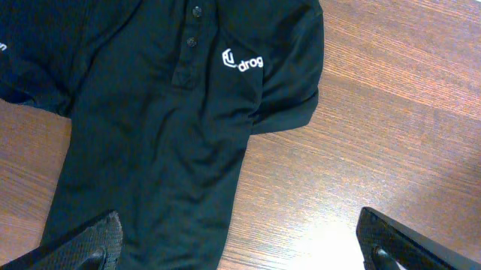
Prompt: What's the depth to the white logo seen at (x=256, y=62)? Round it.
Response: roughly 28 cm

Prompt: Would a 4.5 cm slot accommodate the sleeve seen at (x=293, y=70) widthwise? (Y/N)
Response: N

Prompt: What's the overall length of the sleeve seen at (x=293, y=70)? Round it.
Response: roughly 14 cm

